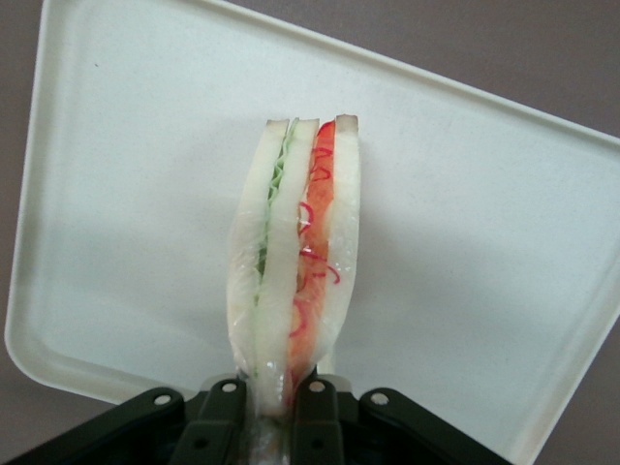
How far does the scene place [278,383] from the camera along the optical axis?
0.422 ft

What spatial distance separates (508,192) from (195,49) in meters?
0.206

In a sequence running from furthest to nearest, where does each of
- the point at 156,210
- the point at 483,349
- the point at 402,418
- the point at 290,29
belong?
the point at 483,349, the point at 156,210, the point at 290,29, the point at 402,418

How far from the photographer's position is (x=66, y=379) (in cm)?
26.4

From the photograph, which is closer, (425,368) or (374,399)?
(374,399)

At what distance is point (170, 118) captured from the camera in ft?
0.734

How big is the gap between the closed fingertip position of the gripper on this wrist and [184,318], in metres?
0.119

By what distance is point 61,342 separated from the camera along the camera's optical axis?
0.858 ft

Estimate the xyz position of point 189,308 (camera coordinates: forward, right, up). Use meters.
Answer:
(0.254, -0.083, -0.048)

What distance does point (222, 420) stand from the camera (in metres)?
0.095

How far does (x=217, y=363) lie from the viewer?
264 mm

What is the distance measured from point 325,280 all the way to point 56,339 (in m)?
0.225

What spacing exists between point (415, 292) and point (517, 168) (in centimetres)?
10.0

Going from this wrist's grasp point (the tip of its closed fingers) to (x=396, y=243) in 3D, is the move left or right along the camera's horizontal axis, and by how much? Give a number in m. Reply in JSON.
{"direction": "right", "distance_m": 0.066}

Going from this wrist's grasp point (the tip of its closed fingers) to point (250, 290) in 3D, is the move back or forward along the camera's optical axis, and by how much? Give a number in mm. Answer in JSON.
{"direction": "back", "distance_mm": 22}

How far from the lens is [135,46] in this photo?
21.4 centimetres

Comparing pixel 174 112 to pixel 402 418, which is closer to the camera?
pixel 402 418

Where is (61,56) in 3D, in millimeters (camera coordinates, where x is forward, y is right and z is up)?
(215, -144, 104)

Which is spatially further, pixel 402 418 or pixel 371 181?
pixel 371 181

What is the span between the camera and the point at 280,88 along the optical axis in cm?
21.9

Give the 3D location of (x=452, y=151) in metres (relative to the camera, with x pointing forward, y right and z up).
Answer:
(0.227, 0.085, 0.052)

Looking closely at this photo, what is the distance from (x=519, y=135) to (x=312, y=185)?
5.67 inches

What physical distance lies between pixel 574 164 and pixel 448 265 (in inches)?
3.83

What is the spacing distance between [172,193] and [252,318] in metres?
0.131

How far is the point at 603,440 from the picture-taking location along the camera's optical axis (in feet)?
0.906

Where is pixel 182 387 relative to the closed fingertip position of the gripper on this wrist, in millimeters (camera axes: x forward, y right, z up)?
(105, -81, -55)

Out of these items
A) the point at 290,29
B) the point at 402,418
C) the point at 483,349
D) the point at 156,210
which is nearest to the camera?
the point at 402,418
